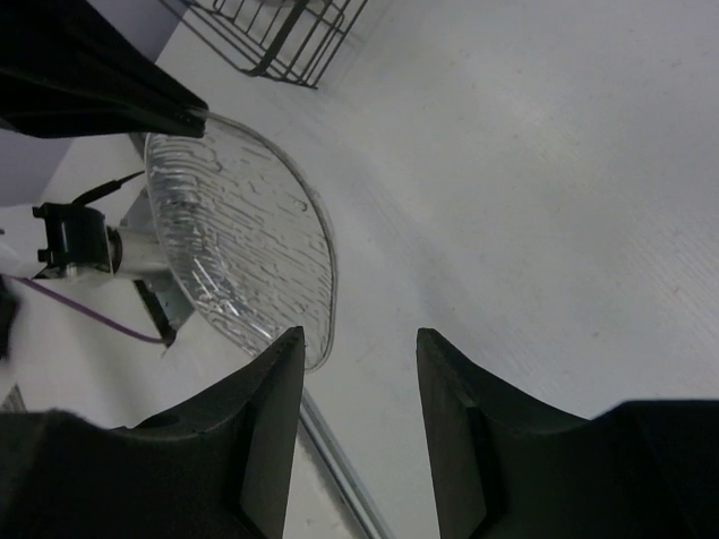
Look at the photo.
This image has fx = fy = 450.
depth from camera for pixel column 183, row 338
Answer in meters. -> 0.577 m.
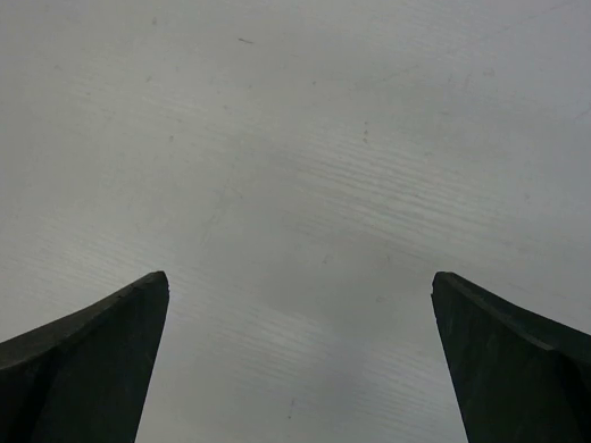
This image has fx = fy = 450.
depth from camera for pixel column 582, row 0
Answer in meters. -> 0.253 m.
